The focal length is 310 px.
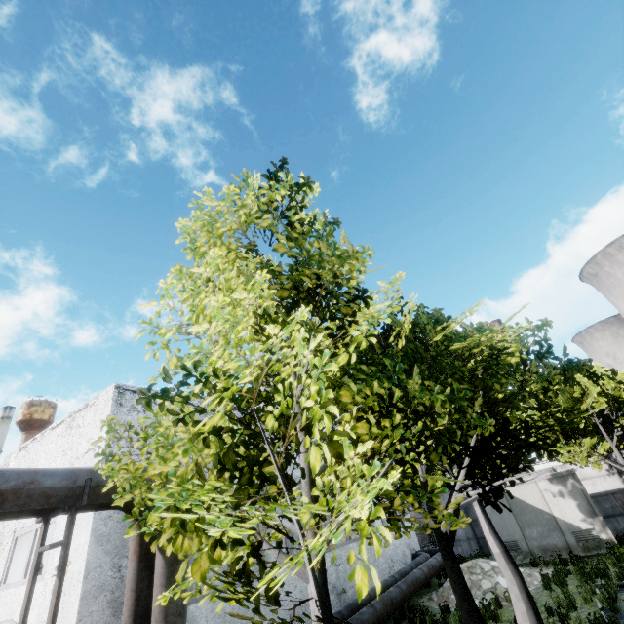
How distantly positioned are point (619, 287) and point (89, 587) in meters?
103

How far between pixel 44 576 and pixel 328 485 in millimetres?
8493

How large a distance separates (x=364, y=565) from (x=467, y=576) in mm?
4322

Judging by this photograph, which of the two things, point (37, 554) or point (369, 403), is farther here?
point (37, 554)

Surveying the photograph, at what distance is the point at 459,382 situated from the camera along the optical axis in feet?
18.9

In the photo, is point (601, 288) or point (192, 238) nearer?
point (192, 238)

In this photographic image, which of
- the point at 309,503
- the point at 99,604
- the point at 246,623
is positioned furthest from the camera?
the point at 246,623

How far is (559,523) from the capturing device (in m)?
15.4

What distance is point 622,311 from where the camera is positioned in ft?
247

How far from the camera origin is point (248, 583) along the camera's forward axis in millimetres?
2936

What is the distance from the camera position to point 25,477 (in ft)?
15.7

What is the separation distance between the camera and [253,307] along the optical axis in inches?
165

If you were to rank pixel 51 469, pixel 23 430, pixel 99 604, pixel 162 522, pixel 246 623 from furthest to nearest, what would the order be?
pixel 23 430, pixel 246 623, pixel 99 604, pixel 51 469, pixel 162 522

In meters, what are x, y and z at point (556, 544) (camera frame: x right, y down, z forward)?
(11.91, 11.34, 15.22)

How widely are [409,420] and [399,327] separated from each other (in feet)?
10.7

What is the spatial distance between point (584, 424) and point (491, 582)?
40.7 feet

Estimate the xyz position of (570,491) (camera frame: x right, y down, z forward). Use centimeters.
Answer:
(1292, 898, 1558)

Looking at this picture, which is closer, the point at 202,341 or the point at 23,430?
the point at 202,341

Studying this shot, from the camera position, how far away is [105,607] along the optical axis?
6.42 metres

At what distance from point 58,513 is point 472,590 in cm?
1510

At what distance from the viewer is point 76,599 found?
6.23m

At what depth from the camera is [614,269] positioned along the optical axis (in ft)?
242

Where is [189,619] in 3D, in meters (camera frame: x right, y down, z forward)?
(-2.95, 7.41, 7.51)
